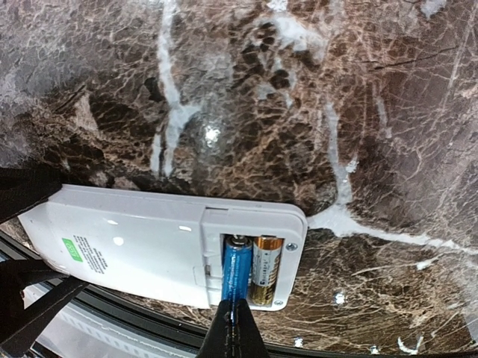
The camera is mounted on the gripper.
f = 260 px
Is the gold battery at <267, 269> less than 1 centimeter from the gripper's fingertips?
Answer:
Nope.
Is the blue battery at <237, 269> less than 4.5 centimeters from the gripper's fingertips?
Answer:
Yep.
